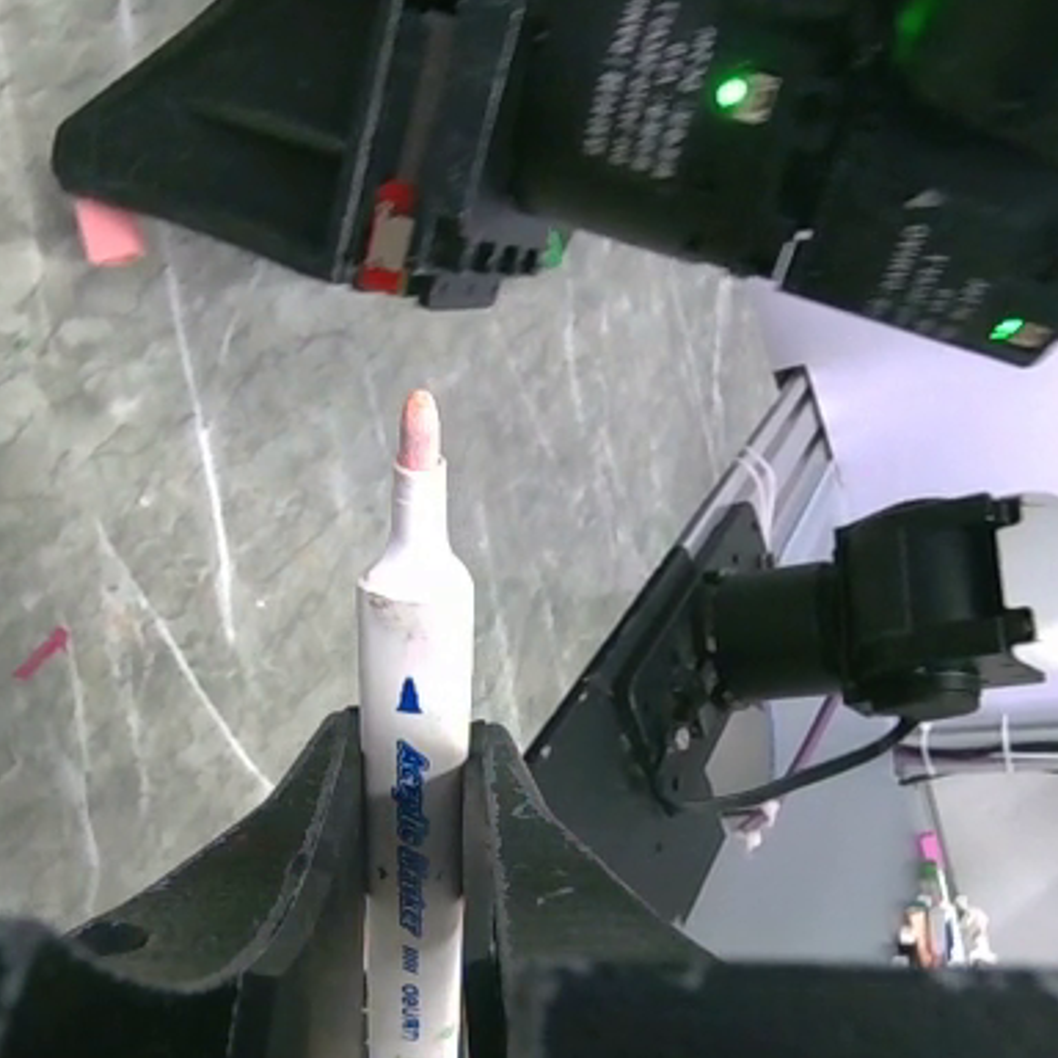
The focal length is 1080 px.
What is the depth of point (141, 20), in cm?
28.6
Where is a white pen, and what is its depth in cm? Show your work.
Position in the image: (414, 596)
Endpoints: (362, 745), (467, 745)
Apparent size = 467 - 362 = 105 px
Actual size ≈ 1.2 cm
Depth = focal length * actual size / apparent size = 1080 * 1.2 / 105 = 12.3 cm
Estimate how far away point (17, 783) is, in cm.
22.9
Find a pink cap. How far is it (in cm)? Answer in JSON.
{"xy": [108, 230], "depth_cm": 24.5}
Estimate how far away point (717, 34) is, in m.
0.175
